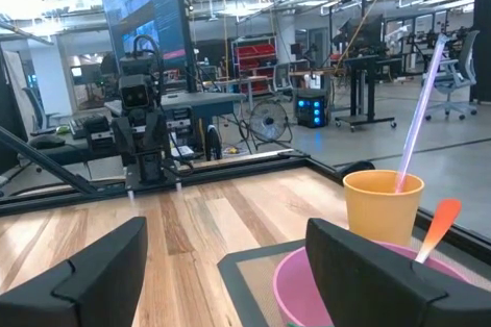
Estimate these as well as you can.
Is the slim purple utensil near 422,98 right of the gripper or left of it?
Right

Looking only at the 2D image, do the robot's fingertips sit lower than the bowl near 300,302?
No

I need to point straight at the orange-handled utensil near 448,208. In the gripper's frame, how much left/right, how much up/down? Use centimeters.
Right 22.6 cm, down 8.6 cm

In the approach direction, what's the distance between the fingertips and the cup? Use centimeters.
23.2 cm

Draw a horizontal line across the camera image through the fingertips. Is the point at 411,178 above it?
Yes

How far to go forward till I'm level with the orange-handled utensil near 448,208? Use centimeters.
18.9 cm

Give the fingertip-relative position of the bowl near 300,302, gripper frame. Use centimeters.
Right 8.7 cm, down 16.7 cm, forward 15.7 cm

